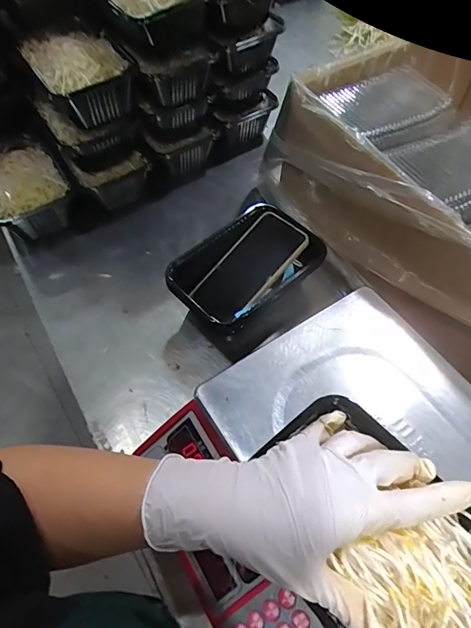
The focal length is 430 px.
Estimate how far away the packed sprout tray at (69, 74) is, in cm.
56.7
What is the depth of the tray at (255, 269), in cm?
55.4
